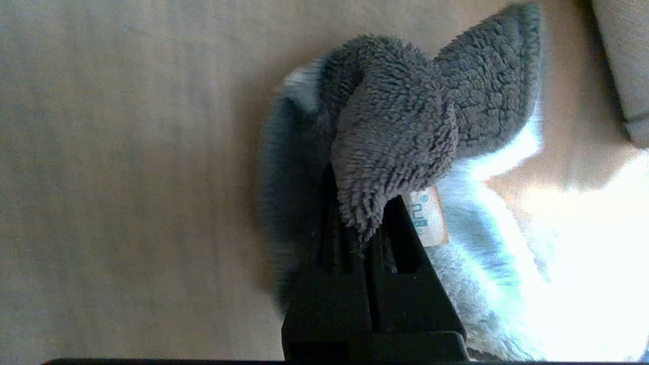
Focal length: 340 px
Say the depth of the point at column 241, row 57.
A) 4.5 inches
B) 15.6 inches
C) 10.3 inches
D) 6.9 inches
Answer:
A) 4.5 inches
Is the point at column 242, row 325 less than 4 inches from the camera?
A) Yes
B) No
Answer:
B) No
Next: the point at column 237, row 304 or the point at column 174, row 43, which is closer to the camera?
A) the point at column 237, row 304
B) the point at column 174, row 43
Answer:
B) the point at column 174, row 43
Camera distance of the point at column 157, row 20?
A) 17.7 inches
B) 3.8 inches
C) 8.3 inches
Answer:
B) 3.8 inches
camera to the point at column 21, row 192 distance pls
A) 2.2 inches
B) 1.3 inches
C) 3.5 inches
D) 0.8 inches
Answer:
C) 3.5 inches
Is it more than 8 inches from the camera to the point at column 66, row 151?
A) No
B) Yes
Answer:
A) No
Estimate the distance that separates the point at column 237, row 304 and the point at column 242, row 325. Give it in inches.
Answer:
0.4 inches
